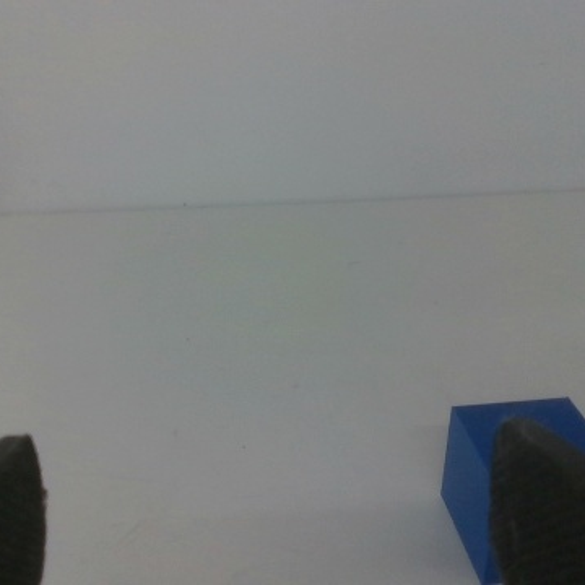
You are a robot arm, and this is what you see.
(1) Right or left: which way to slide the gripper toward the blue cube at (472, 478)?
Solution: right
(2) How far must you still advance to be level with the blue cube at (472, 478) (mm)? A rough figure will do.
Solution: 149
